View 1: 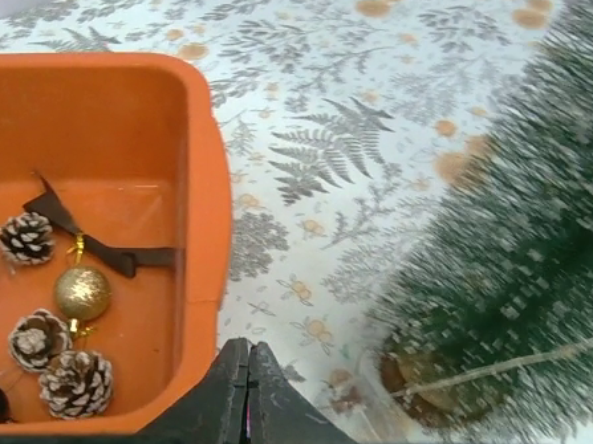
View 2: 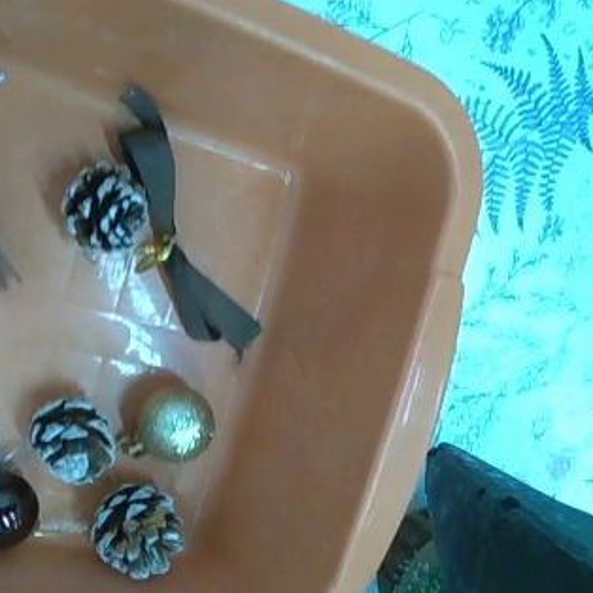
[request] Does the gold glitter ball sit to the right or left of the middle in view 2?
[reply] left
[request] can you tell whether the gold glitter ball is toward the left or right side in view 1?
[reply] left
